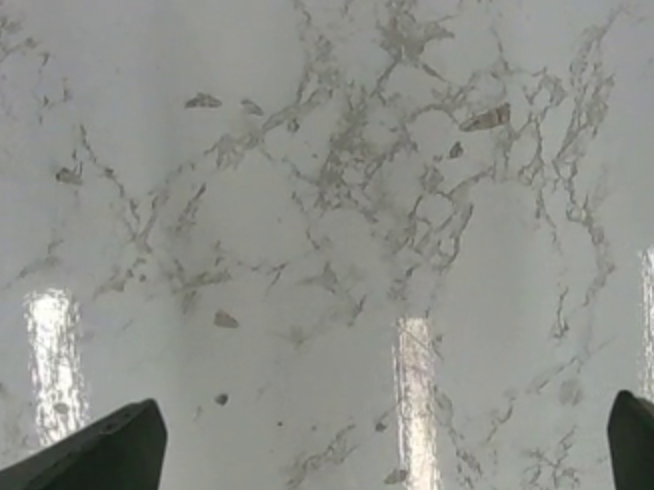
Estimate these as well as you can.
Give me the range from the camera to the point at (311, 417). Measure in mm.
341 millimeters
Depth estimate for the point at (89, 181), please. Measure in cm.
32.9 centimeters
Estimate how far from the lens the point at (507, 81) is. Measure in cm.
36.2 centimeters
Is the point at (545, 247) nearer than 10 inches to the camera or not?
No
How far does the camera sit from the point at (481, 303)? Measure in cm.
35.7 centimeters
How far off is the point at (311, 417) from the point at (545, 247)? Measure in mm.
134 millimeters
